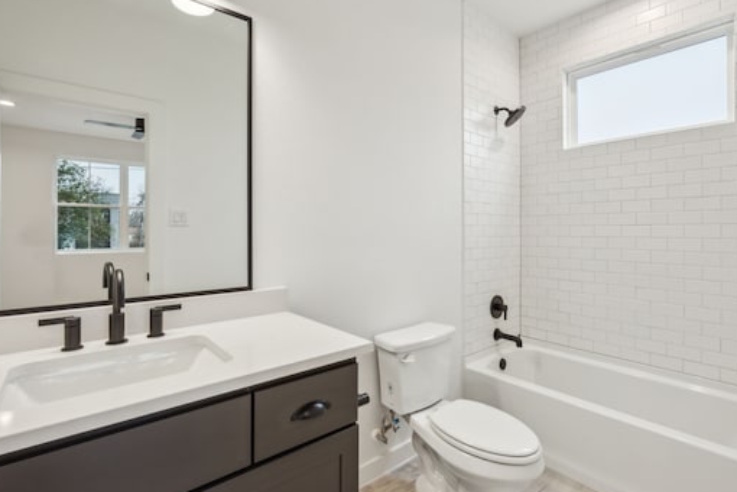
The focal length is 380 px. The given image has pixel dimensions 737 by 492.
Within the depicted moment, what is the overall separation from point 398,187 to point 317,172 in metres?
0.51

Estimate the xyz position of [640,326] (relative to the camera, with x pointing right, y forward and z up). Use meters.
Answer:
(1.65, 2.31, -0.48)

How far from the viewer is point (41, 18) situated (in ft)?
3.68

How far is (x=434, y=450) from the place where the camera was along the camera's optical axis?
1.68 meters

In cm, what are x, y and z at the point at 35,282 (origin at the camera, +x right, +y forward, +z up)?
(-98, 114, -11)

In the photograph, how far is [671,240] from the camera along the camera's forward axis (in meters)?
2.18

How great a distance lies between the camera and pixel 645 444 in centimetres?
175

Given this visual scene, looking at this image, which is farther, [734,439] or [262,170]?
[734,439]

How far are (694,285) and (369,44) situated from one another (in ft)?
7.28

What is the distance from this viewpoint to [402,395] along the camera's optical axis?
1826mm

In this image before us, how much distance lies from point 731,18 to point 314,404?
9.20 ft

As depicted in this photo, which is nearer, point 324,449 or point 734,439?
point 324,449

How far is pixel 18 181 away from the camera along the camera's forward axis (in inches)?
43.7

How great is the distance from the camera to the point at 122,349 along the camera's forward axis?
44.6 inches

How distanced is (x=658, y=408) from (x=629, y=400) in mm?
140

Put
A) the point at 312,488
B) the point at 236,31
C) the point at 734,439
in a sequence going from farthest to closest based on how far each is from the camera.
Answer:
1. the point at 734,439
2. the point at 236,31
3. the point at 312,488

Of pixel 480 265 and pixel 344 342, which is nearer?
pixel 344 342

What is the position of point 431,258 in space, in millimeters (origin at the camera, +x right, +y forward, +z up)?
(367, 2221, -67)

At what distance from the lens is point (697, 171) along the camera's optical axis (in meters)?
2.08

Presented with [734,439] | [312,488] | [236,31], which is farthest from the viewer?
[734,439]

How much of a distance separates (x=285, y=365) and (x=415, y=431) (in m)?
1.09

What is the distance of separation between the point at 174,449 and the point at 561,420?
75.5 inches

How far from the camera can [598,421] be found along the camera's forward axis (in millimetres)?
1883
